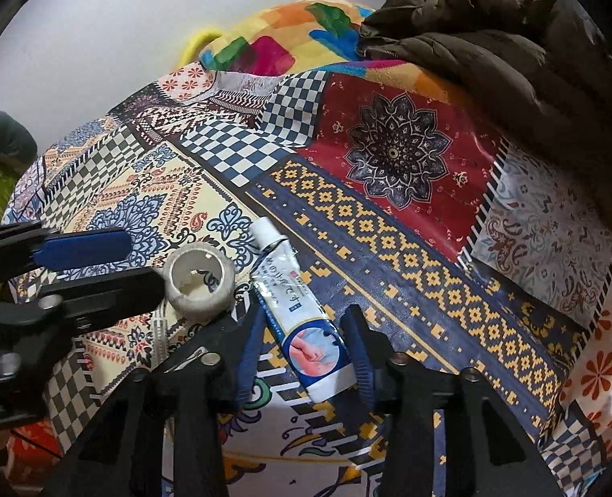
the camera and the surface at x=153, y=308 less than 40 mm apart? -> No.
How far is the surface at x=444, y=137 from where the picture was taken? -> I'd say 183 mm.
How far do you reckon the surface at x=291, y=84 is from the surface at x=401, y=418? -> I'd say 352 mm.
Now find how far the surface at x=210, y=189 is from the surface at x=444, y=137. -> Estimated: 208 mm.
